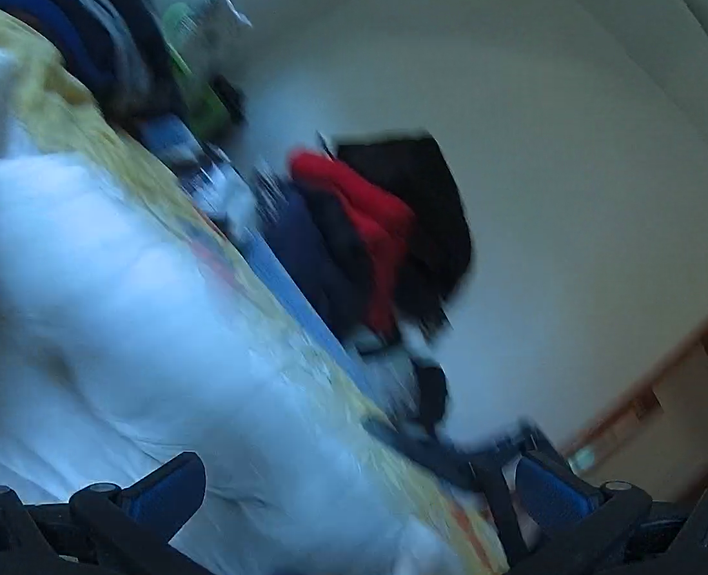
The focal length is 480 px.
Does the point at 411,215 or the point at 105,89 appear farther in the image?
the point at 411,215

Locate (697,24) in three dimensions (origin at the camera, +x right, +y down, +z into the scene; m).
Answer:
(1.726, -1.421, 1.721)

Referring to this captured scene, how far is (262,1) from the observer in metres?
2.172

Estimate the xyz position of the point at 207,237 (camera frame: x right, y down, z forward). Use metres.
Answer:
(-0.173, -0.061, 0.553)

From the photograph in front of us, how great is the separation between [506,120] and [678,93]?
1.094m

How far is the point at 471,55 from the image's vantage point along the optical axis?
7.648ft

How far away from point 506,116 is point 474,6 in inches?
31.52

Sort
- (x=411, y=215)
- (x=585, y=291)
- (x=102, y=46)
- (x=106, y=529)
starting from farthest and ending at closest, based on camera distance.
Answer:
(x=585, y=291) > (x=411, y=215) > (x=102, y=46) > (x=106, y=529)

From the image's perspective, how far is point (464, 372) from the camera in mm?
2087

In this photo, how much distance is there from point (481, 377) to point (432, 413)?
0.294 metres

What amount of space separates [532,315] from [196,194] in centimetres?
176.7

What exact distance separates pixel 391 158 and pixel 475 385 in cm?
105.1

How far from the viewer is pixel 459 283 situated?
2.000 meters

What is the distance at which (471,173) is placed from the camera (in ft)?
7.225

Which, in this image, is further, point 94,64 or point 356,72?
point 356,72

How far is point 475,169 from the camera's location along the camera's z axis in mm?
2204

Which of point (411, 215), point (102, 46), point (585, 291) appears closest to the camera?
point (102, 46)

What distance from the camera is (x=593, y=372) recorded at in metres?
2.033

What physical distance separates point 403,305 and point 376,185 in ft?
1.480

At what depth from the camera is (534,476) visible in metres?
0.115

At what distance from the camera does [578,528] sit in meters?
0.072

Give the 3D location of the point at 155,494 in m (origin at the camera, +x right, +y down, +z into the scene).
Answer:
(-0.047, 0.047, 0.098)

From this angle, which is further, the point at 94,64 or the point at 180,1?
the point at 180,1
